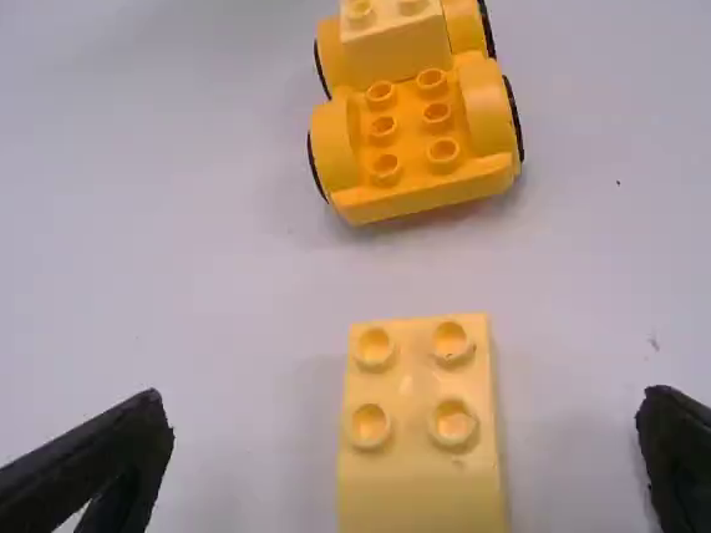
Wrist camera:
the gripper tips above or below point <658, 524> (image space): above
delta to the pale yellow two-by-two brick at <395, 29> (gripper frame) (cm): 0.3 left, 6.5 up, 8.5 forward
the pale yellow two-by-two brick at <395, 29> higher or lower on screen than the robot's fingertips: higher
